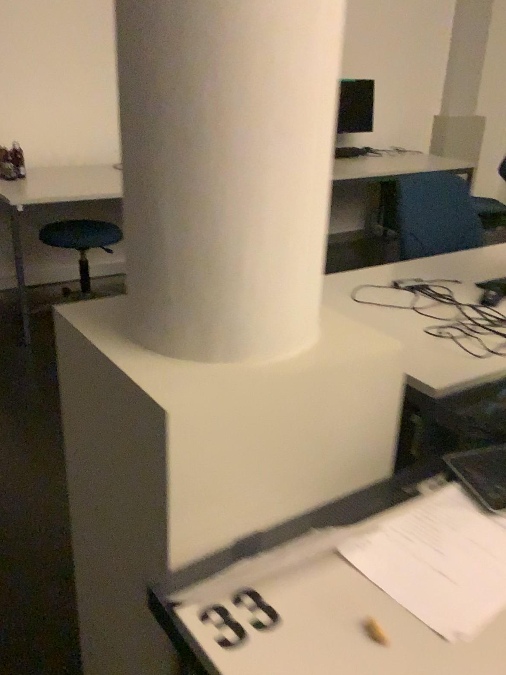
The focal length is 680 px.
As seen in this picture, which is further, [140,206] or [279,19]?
[140,206]

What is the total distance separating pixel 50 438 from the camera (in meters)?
2.69

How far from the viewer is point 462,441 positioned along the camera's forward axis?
5.13ft

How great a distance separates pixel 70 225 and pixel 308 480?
8.81 ft

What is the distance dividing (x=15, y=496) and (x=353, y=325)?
1557mm

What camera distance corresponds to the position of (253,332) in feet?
3.50

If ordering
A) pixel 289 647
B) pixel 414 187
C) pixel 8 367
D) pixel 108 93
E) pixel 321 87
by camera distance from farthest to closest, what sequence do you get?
pixel 108 93 → pixel 8 367 → pixel 414 187 → pixel 321 87 → pixel 289 647

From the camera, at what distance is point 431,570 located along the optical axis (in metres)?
0.99

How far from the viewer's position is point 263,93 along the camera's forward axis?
93 centimetres

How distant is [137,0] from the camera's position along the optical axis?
0.93 m

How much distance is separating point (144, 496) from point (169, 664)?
0.33 meters

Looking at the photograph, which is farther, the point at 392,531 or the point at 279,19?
the point at 392,531

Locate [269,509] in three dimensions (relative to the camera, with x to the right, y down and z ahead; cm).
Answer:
(3, 28, 112)

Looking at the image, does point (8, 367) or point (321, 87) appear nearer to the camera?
point (321, 87)

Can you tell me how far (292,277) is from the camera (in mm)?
1069

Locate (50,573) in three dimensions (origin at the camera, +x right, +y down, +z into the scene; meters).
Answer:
(-0.58, 0.68, 1.98)

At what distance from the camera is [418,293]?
217 cm

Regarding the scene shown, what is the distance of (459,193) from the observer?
275cm

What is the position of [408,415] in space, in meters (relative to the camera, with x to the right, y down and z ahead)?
(0.39, 0.19, 1.68)

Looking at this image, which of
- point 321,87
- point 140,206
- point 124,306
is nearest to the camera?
point 321,87

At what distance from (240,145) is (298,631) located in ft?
2.15

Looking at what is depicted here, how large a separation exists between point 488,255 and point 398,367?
1.35 metres

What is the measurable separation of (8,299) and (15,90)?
1.17m
